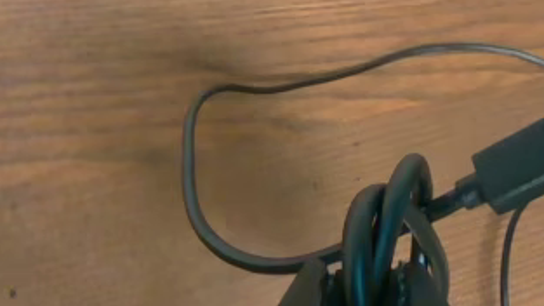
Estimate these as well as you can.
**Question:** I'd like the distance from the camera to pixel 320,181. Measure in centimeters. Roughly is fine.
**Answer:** 34

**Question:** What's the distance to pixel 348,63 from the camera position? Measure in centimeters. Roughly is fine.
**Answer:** 38

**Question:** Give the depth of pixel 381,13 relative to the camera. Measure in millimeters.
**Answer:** 395

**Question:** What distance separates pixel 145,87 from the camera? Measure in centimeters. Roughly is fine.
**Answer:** 36

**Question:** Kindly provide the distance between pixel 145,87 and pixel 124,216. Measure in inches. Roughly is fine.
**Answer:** 3

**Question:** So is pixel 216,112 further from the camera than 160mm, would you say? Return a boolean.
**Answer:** True

